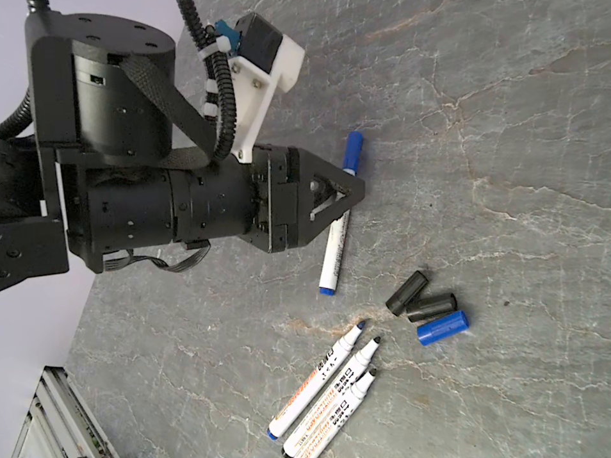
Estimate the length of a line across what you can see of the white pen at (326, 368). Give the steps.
Physical span ~ 12.5 cm
Opposite edges: (270, 437), (364, 322)
Span in the image = sqrt((364 - 270)**2 + (437 - 322)**2) = 149 px
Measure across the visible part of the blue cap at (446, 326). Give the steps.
Physical span ~ 3.6 cm
Opposite edges: (418, 338), (467, 318)
Span in the image = sqrt((467 - 418)**2 + (338 - 318)**2) = 53 px
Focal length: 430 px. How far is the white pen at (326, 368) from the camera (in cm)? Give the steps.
Depth = focal length * physical span / span in the image = 430 * 12.5 / 149 = 36.1 cm
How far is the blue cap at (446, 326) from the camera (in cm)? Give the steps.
Depth = focal length * physical span / span in the image = 430 * 3.6 / 53 = 29.2 cm
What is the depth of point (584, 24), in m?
0.290
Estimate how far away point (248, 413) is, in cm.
40.8
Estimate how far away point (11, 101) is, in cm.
58.4
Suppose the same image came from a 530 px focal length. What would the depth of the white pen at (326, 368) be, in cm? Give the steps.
Depth = focal length * physical span / span in the image = 530 * 12.5 / 149 = 44.5 cm
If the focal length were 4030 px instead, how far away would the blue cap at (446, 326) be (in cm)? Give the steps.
Depth = focal length * physical span / span in the image = 4030 * 3.6 / 53 = 273.7 cm
